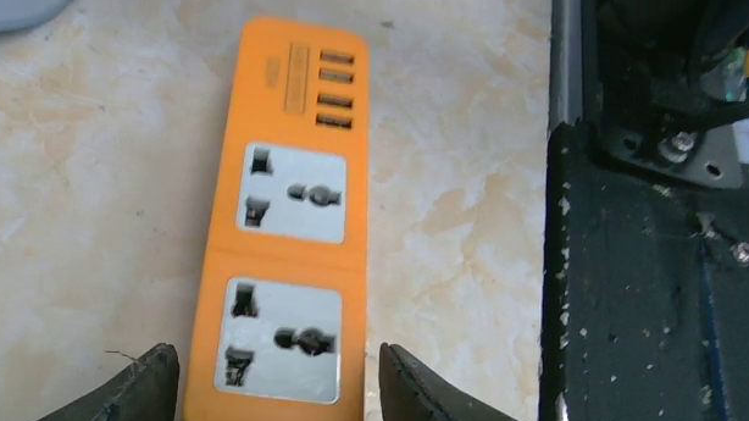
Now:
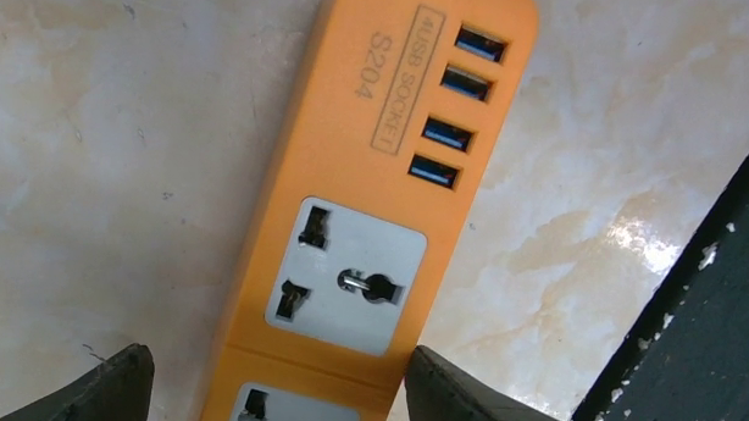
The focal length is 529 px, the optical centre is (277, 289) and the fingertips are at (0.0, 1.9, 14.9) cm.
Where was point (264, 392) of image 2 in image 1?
[250, 285]
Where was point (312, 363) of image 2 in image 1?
[286, 255]
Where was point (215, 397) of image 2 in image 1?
[205, 293]
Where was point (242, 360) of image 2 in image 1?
[224, 260]
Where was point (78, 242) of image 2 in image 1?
[66, 254]
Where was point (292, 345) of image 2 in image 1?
[264, 243]
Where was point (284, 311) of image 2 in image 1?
[252, 222]
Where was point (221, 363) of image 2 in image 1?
[206, 266]
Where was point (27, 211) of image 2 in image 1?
[21, 237]
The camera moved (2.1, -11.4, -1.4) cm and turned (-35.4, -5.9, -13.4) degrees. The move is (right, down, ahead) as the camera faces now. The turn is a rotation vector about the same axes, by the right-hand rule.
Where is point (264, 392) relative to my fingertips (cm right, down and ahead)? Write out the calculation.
Same point in image 1: (250, 285)
Lens distortion: small
Corrected for the turn = (250, 285) rotated by (35.4, 5.9, 13.4) degrees = (354, -91)
Shift in y = -91 − 392 = -483 px
Pixels from centre = -91 − 289 = -380 px
Depth = (focal length × move down − pixels from centre × move ahead) / shift = (529 × (-11.4) − (-380) × (-1.4)) / (-483) = (-6030.6 − 532) / (-483) = -6562.6 / (-483) = 13.6 cm
Right of the camera = (x − centre x) × depth / focal length = (264 − 277) × 13.6 / 529 = -0.3 cm
Down from the camera = (y − centre y) × depth / focal length = (392 − 289) × 13.6 / 529 = 2.6 cm
From the fingertips = (right, down, depth) − fingertips = (-0.3, 2.6, 13.6) − (0.0, 1.9, 14.9) = (-0.3, 0.7, -1.3) cm
Between the fingers? yes
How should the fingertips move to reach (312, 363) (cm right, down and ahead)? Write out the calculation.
Same point in image 1: (286, 255)
Lens distortion: small
Corrected for the turn = (286, 255) rotated by (35.4, 5.9, 13.4) degrees = (409, -127)
Shift in y = -127 − 363 = -490 px
Pixels from centre = -127 − 289 = -416 px
Depth = (focal length × move down − pixels from centre × move ahead) / shift = (529 × (-11.4) − (-416) × (-1.4)) / (-490) = (-6030.6 − 582.4) / (-490) = -6613 / (-490) = 13.5 cm
Right of the camera = (x − centre x) × depth / focal length = (312 − 277) × 13.5 / 529 = 0.9 cm
Down from the camera = (y − centre y) × depth / focal length = (363 − 289) × 13.5 / 529 = 1.9 cm
From the fingertips = (right, down, depth) − fingertips = (0.9, 1.9, 13.5) − (0.0, 1.9, 14.9) = (0.9, 0.0, -1.4) cm
Between the fingers? maybe
